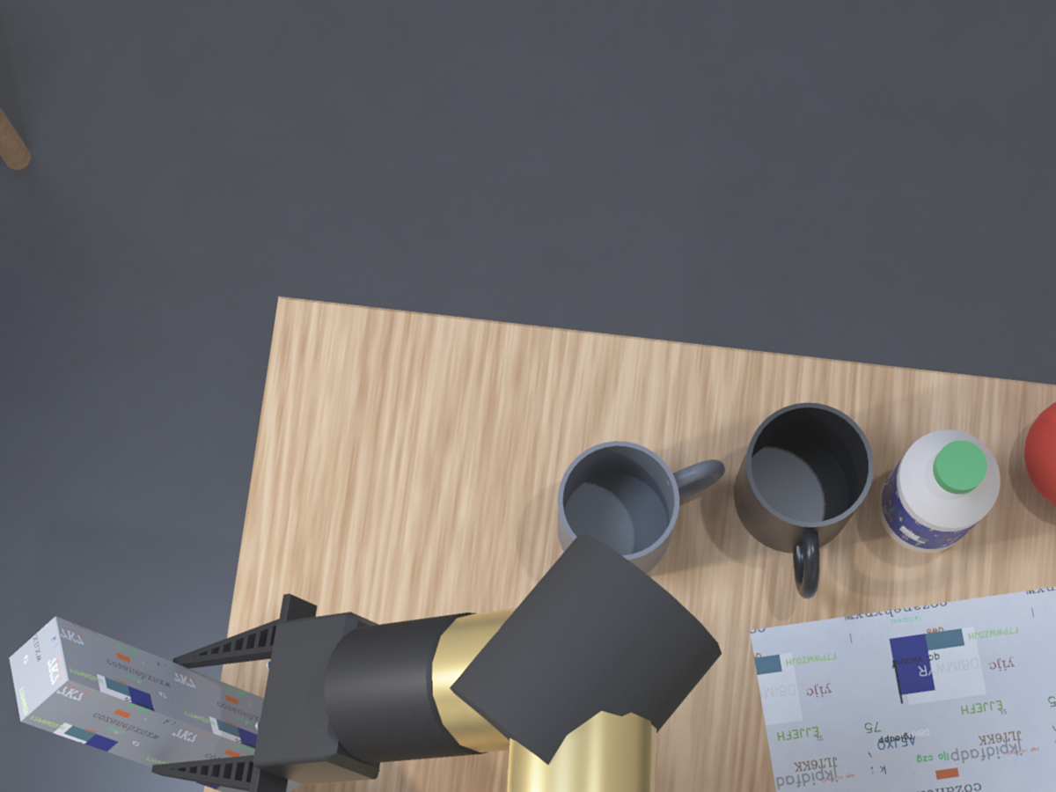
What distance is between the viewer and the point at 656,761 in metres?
1.427

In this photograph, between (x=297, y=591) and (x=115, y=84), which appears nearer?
(x=297, y=591)

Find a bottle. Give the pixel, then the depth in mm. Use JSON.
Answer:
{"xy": [939, 491], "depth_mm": 1351}

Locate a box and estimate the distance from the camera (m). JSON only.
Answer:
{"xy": [130, 700], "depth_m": 1.243}

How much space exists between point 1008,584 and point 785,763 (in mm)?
185

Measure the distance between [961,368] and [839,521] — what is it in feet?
3.429

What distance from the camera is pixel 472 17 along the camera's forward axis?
247.1cm

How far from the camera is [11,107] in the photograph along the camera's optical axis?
96.51 inches

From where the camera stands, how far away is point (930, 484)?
1354 mm

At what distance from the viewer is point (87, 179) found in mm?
2432

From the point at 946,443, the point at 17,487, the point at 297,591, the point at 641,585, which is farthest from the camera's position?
the point at 17,487

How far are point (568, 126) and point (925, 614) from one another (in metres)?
1.103

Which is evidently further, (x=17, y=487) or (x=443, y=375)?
(x=17, y=487)

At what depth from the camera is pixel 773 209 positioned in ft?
7.931

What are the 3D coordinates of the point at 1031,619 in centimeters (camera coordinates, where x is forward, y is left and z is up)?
(144.6, -32.2, -14.2)

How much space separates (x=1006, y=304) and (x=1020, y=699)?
1.018 metres

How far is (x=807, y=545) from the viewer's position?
1.374m

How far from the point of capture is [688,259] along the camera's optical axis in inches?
94.70

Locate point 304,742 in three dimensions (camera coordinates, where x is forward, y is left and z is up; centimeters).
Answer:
(118.4, 11.7, -18.1)
